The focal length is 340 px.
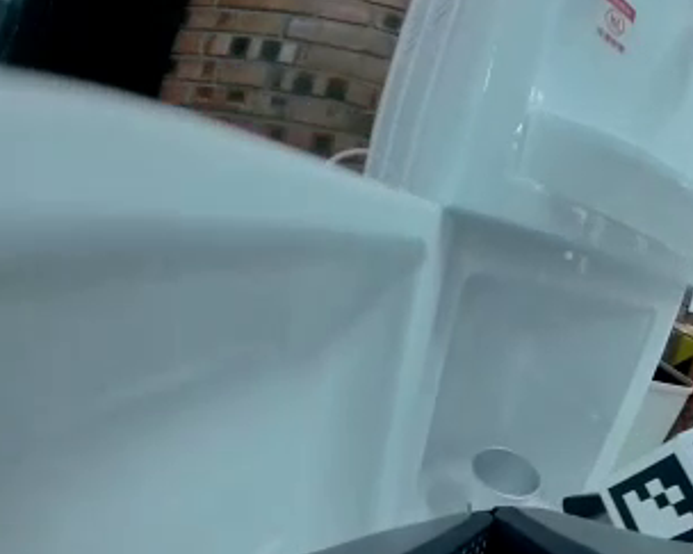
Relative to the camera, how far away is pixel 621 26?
0.481 feet

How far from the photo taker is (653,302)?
213 mm

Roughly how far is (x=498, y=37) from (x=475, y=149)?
0.179 ft

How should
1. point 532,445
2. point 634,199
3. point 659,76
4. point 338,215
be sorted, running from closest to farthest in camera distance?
point 338,215, point 634,199, point 659,76, point 532,445

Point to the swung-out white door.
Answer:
(87, 313)

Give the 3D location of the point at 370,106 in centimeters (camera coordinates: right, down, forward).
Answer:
(3.2, -34.5, 68.7)

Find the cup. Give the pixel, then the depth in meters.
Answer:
(507, 477), 0.272 meters

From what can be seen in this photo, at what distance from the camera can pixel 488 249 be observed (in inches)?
6.34

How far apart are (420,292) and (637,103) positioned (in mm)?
187

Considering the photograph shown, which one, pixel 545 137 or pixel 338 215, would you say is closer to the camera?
pixel 338 215

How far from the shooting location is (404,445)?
0.643 ft

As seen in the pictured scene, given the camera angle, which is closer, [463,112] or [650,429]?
[463,112]

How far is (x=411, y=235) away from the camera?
0.13 metres

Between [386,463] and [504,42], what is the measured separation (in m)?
0.23

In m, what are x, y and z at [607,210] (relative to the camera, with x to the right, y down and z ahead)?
(0.120, -0.036, 0.131)

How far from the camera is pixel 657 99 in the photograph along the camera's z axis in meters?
0.16

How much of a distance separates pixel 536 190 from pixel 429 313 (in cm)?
7.7

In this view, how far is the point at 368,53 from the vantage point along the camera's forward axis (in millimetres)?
669

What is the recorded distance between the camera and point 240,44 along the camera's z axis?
0.69 meters
